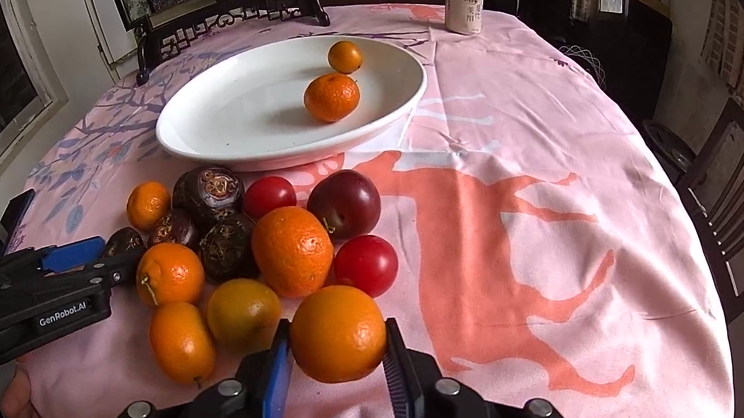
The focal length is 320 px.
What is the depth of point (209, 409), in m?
0.065
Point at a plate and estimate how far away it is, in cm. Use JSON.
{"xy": [395, 83], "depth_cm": 26.4}
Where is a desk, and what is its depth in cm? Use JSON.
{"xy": [549, 272], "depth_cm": 15.0}
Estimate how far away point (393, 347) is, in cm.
9.8
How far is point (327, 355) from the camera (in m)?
0.099
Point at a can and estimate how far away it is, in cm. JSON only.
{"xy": [465, 8], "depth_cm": 36.8}
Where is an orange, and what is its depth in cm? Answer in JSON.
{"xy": [338, 333], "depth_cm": 10.1}
